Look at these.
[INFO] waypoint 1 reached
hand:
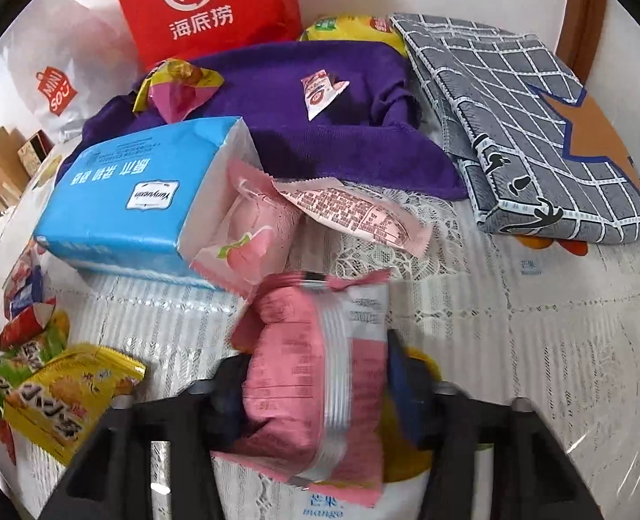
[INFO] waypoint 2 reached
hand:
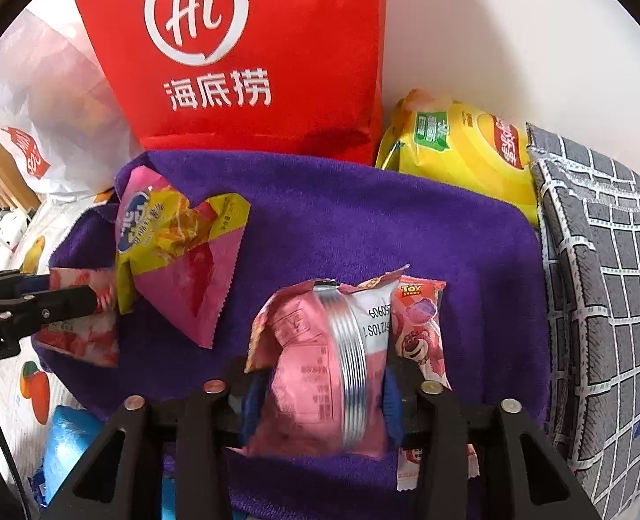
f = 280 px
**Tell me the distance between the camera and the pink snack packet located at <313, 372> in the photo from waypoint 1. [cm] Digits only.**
8.1

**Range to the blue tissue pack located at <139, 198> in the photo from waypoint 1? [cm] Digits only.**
10.3

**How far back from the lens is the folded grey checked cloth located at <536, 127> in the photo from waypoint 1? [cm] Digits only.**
16.9

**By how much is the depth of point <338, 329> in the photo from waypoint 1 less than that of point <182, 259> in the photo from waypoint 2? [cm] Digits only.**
5.3

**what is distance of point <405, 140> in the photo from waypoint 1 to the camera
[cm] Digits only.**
14.4

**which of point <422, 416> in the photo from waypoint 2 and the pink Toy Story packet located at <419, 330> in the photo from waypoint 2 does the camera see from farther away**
pink Toy Story packet located at <419, 330> in the photo from waypoint 2

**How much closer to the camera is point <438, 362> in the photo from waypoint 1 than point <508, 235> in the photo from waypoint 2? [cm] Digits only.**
3.4

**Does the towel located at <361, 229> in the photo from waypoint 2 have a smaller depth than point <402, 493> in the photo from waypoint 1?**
no

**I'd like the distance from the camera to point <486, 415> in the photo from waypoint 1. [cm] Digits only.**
6.3

